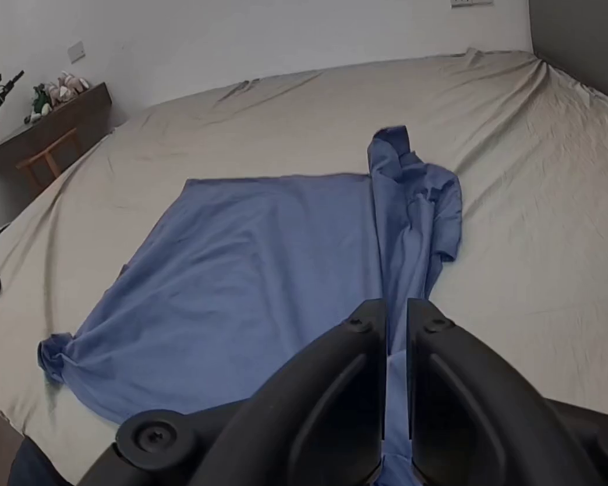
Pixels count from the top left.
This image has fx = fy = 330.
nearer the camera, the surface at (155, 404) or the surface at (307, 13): The surface at (155, 404).
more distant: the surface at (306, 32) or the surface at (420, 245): The surface at (306, 32).
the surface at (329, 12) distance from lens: 1113 mm.
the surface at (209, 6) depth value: 1215 mm.
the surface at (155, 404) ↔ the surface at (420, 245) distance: 388 mm.
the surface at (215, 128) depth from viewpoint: 1031 mm.
